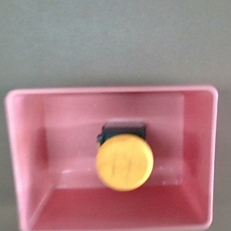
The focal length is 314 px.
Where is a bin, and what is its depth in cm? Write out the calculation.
Pixel: (26, 184)
Edges: (12, 163), (214, 158)
Size in pixels = sqrt((214 - 12)^2 + (163 - 158)^2) = 202 px
Physical size ≈ 14.6 cm
Depth = focal length * physical size / size in pixels = 314 * 14.6 / 202 = 22.7 cm
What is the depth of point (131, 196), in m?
0.29
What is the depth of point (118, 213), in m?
0.26
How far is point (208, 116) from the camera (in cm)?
22.9
